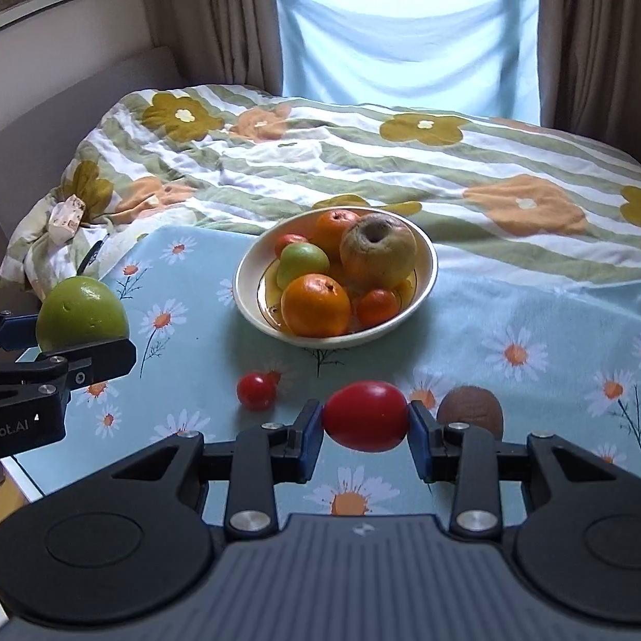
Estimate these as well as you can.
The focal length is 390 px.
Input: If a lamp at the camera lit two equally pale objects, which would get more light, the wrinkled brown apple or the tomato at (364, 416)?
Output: the tomato
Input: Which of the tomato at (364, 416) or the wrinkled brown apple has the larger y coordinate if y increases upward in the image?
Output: the wrinkled brown apple
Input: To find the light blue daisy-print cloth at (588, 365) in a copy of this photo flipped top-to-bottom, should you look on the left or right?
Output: right
